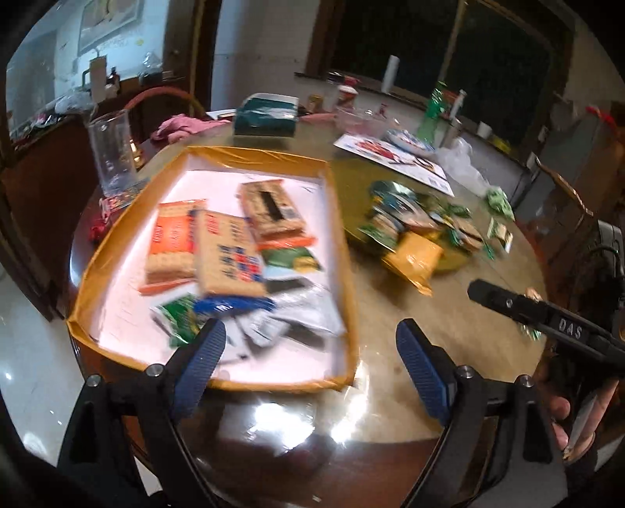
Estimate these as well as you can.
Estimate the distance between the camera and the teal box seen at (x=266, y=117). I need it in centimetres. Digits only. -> 45.4
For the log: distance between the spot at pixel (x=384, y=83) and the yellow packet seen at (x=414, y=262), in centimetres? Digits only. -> 157.3
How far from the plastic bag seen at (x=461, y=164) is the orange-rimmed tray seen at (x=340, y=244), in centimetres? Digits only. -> 58.5
